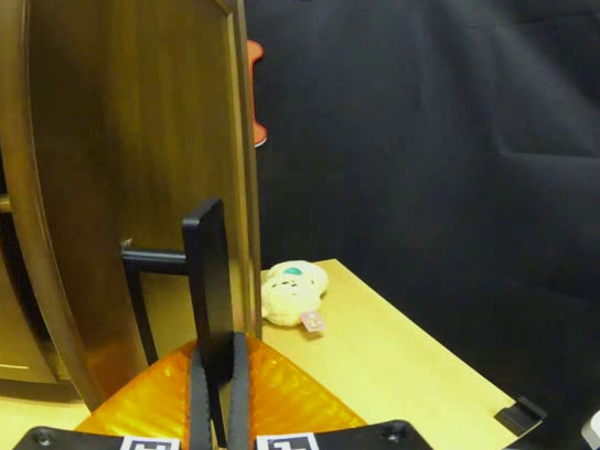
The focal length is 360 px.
Find the distance between the spot at <266, 227> and the camera.
101.8 cm
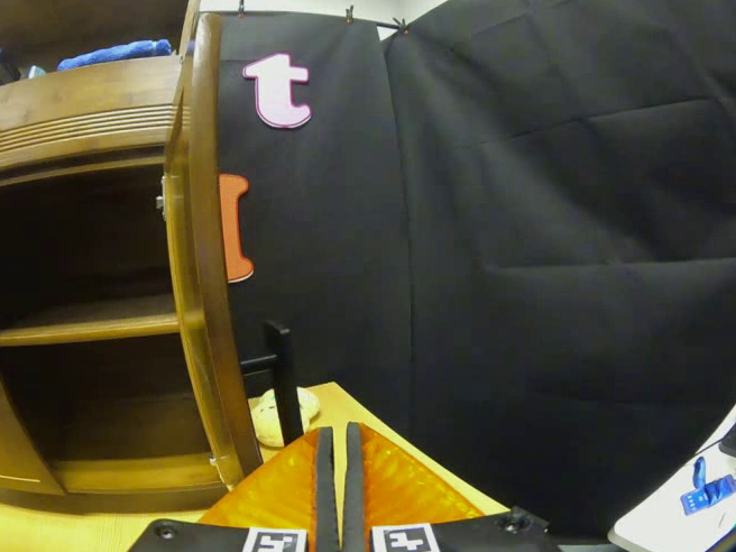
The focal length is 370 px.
Find the distance between the spot at <129, 45> and the camera.
31.9 cm
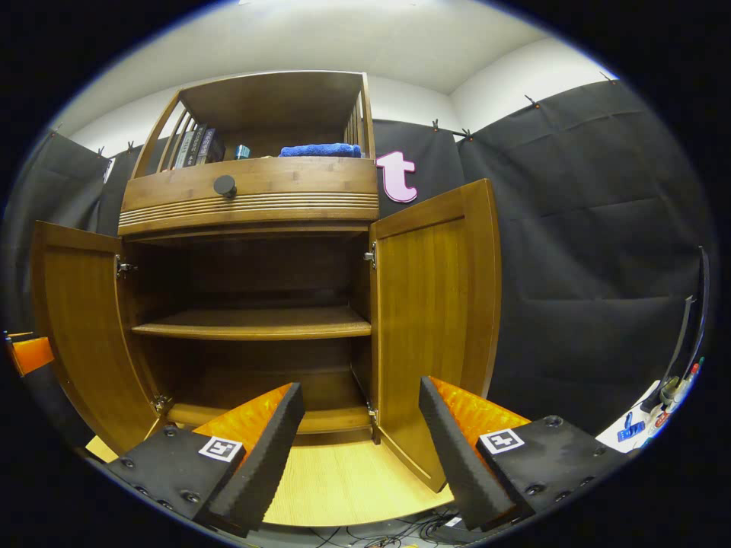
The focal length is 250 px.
Find the distance between the spot at <209, 359> and the camera.
72.4 cm
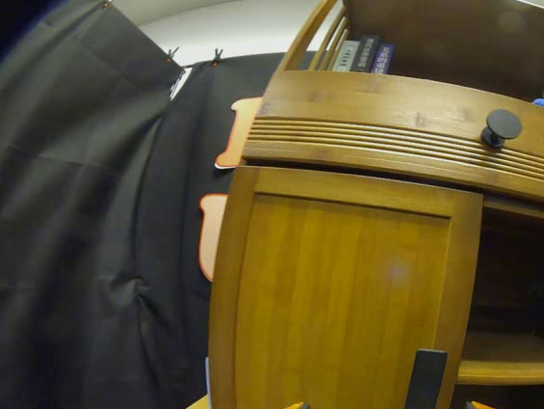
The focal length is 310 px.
Find the distance between the spot at <184, 387> and the camera.
95.0 cm
